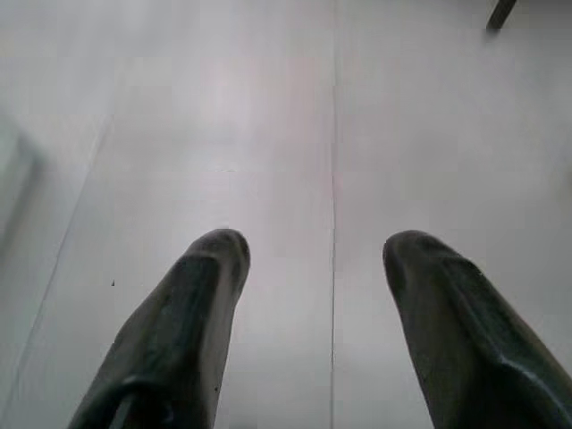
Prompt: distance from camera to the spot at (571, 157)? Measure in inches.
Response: 33.3 inches

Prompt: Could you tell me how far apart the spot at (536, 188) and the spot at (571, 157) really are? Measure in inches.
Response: 4.5 inches

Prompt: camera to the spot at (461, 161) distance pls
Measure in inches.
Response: 33.2 inches

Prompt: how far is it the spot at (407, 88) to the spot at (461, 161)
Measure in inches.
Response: 9.1 inches

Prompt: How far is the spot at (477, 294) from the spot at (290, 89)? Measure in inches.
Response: 35.5 inches

